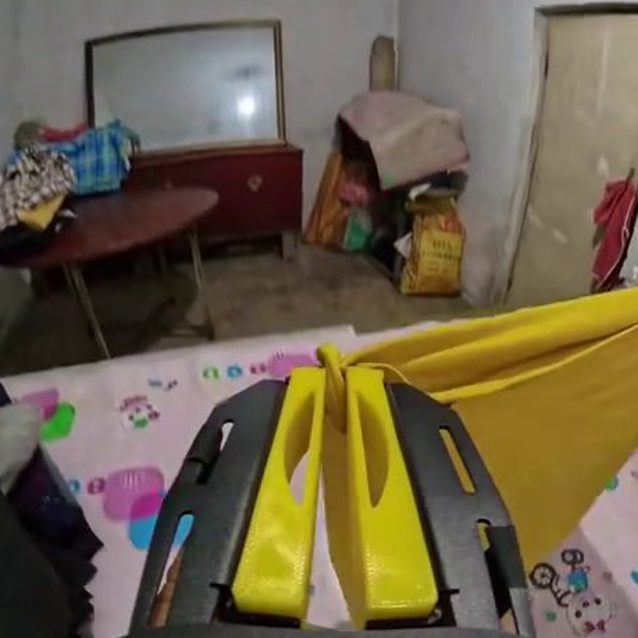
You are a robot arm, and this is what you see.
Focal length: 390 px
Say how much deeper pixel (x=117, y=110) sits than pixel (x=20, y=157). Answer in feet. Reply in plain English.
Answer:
It's 4.1ft deeper.
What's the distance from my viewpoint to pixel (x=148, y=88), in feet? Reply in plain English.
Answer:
Estimated at 8.7ft.
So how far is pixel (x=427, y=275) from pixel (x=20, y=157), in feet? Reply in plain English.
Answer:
~8.0ft
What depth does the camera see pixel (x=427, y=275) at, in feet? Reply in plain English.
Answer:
The camera is 8.6ft from pixel (x=427, y=275).
